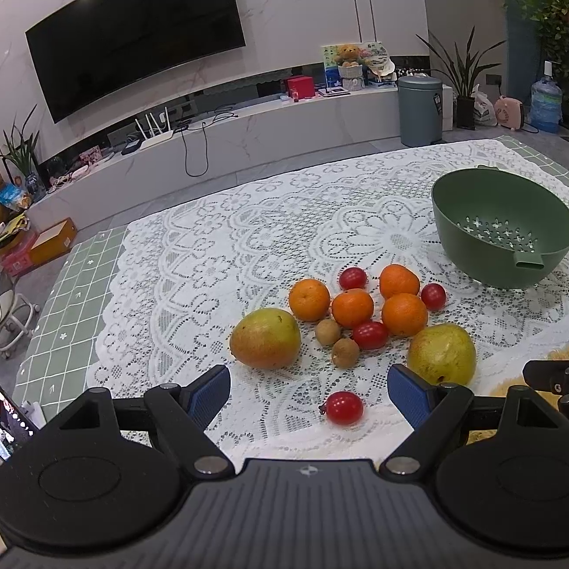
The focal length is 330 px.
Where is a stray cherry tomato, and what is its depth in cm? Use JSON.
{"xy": [344, 408], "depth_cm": 26.5}
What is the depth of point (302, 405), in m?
0.297
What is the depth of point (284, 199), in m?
0.578
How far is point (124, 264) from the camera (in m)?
0.523
